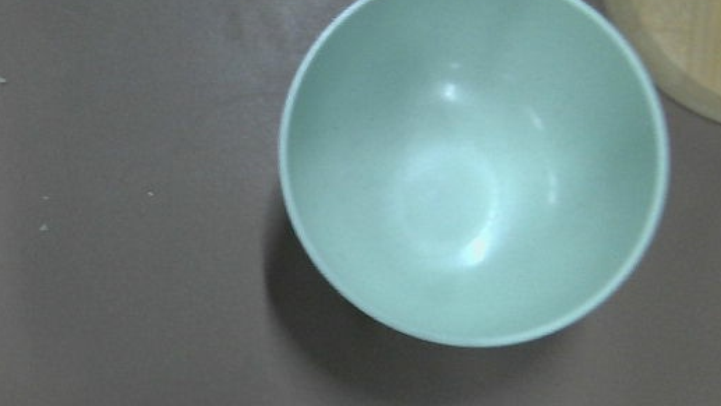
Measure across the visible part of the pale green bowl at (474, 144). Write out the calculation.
Real span ≈ 13.4 cm
Opposite edges: (281, 156), (667, 156)
Span in the image = 667 − 281 = 386 px
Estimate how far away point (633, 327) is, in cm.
27.4
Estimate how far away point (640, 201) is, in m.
0.227
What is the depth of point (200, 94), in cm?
27.9
